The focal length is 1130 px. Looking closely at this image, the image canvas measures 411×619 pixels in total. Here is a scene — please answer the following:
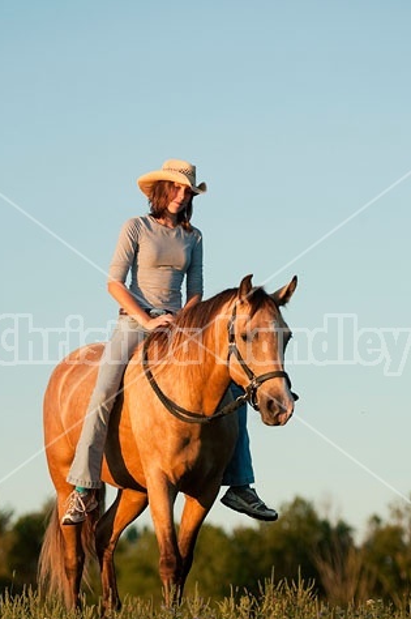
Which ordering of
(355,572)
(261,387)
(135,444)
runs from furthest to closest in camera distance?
(355,572) → (135,444) → (261,387)

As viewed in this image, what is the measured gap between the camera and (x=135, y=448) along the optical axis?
1027 cm

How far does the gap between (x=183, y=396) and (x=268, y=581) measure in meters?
1.69

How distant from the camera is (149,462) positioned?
9.70 m

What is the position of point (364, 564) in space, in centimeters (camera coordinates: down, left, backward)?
(1712, -1068, -7561)

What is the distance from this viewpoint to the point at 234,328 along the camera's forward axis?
891cm

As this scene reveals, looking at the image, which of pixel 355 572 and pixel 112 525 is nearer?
pixel 112 525

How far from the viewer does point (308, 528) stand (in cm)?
7917

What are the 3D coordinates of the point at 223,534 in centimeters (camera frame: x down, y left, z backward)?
(1591, -129, -7958)

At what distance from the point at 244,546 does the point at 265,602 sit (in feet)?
239

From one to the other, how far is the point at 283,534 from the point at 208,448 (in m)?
70.6

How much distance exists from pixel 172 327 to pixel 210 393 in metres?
0.74

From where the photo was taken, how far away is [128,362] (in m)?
10.4

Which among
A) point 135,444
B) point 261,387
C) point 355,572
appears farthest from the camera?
point 355,572

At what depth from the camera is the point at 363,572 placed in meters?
74.5

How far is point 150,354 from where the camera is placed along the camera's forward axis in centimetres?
1003

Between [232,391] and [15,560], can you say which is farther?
[15,560]

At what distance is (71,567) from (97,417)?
2.15m

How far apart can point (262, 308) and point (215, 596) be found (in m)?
71.2

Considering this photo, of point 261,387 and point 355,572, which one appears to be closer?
point 261,387

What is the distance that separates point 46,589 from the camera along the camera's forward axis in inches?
471

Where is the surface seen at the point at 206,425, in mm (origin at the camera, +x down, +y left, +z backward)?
(980, -11, -9573)

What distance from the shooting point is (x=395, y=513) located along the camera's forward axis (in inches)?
3084
